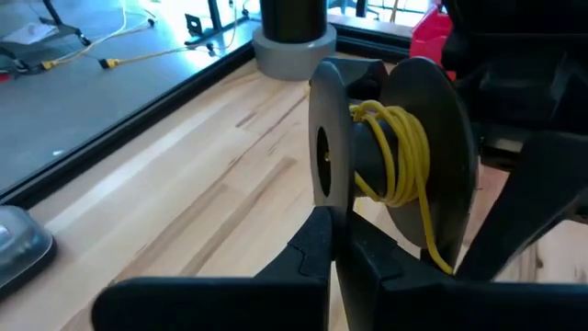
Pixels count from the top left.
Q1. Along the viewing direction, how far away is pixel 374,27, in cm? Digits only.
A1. 55.3

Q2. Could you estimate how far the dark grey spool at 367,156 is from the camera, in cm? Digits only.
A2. 11.3

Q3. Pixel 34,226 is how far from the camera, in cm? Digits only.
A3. 24.7

